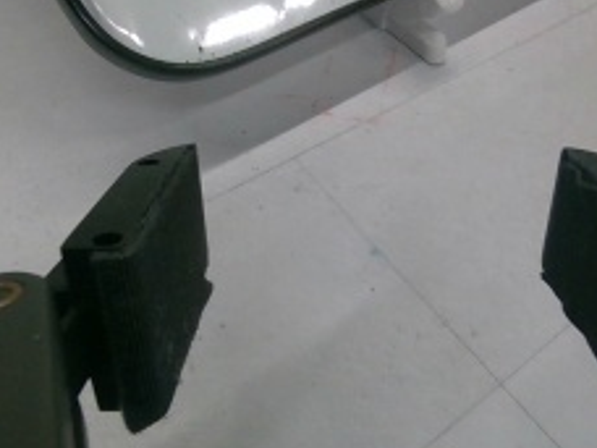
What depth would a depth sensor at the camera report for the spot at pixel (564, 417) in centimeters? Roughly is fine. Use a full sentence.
From the lens, the spot at pixel (564, 417) is about 14 cm away.
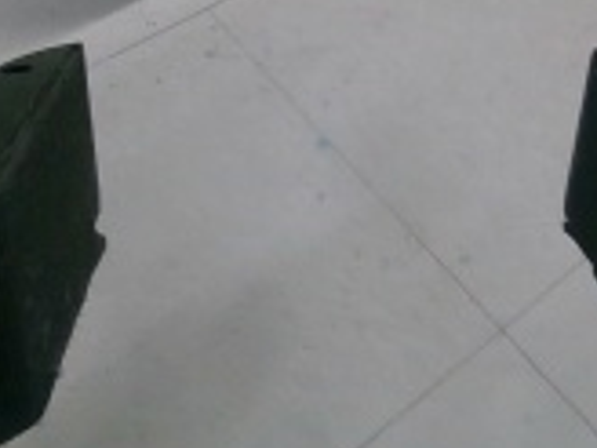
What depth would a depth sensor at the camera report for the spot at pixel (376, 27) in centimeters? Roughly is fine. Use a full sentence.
From the lens, the spot at pixel (376, 27) is about 18 cm away.
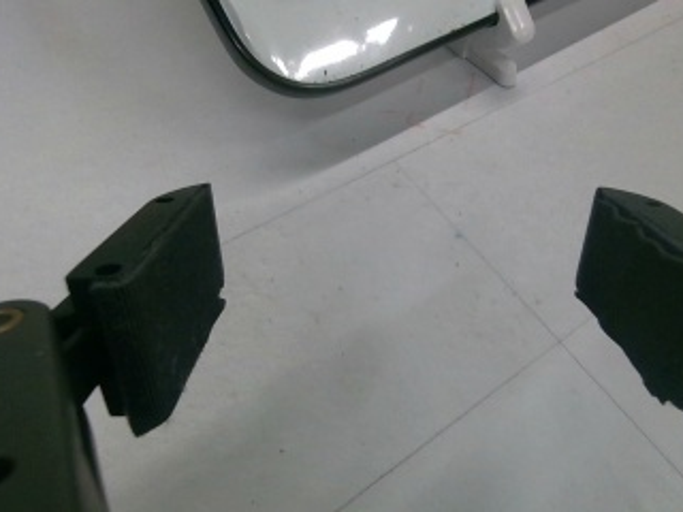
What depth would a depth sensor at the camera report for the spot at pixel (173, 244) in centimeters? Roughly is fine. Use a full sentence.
From the lens, the spot at pixel (173, 244) is about 8 cm away.
